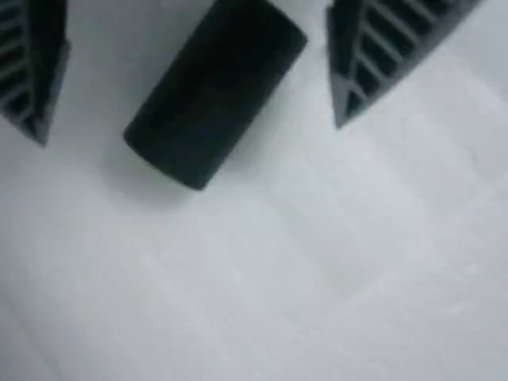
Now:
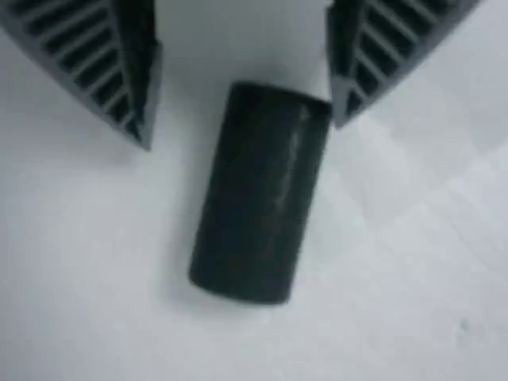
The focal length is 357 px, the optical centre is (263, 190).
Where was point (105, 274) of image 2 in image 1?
[79, 311]
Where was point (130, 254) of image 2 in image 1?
[101, 290]
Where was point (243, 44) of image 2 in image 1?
hidden
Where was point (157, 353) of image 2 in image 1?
out of view
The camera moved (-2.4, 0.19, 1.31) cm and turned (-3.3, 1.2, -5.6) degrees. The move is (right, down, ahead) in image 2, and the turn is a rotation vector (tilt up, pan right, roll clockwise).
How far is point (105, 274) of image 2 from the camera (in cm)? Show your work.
Match in image 1: (79, 311)
Lens distortion: small
With the camera's turn undone = (79, 311) rotated by (3.3, -1.2, 5.6) degrees = (63, 271)
Shift in x = 63 - 105 = -42 px
Pixels from centre = 63 - 263 = -200 px
Depth = (focal length * move right - pixels from centre * move ahead) / shift = (357 * (-2.4) - (-200) * 1.31) / (-42) = (-856.8 - (-262)) / (-42) = -594.8 / (-42) = 14.2 cm
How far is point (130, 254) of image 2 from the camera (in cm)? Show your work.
Match in image 1: (101, 290)
Lens distortion: small
With the camera's turn undone = (101, 290) rotated by (3.3, -1.2, 5.6) degrees = (86, 253)
Shift in x = 86 - 130 = -44 px
Pixels from centre = 86 - 263 = -177 px
Depth = (focal length * move right - pixels from centre * move ahead) / shift = (357 * (-2.4) - (-177) * 1.31) / (-44) = (-856.8 - (-231.87)) / (-44) = -624.93 / (-44) = 14.2 cm
